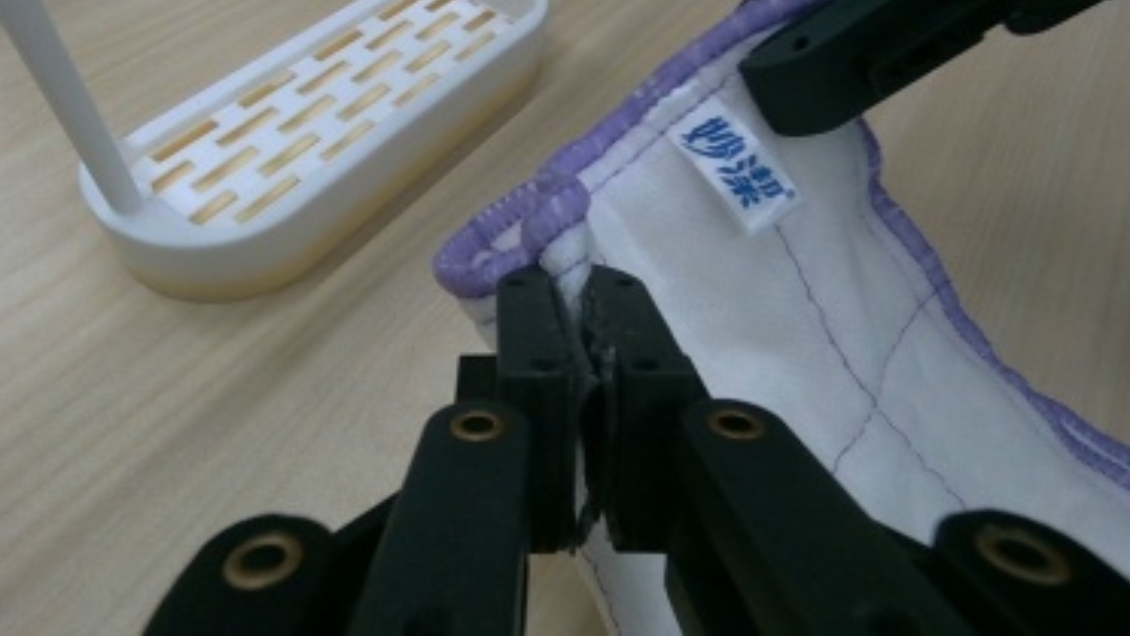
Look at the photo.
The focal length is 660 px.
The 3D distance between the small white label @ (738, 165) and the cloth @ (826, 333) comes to 1.5 inches.
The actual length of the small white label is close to 0.9 inches.
